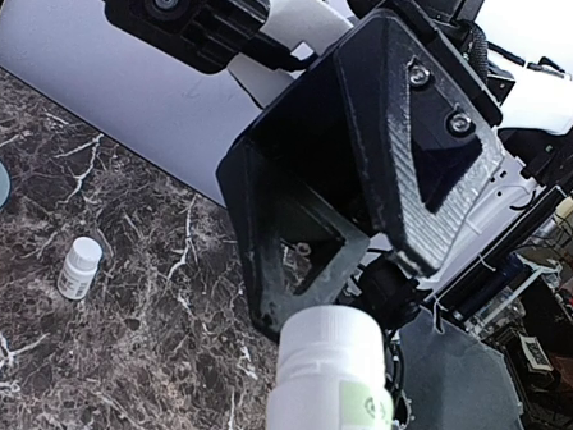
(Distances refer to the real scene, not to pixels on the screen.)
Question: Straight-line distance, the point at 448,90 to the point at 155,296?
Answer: 408mm

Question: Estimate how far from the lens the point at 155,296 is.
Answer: 465mm

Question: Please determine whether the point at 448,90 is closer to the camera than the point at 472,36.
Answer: Yes

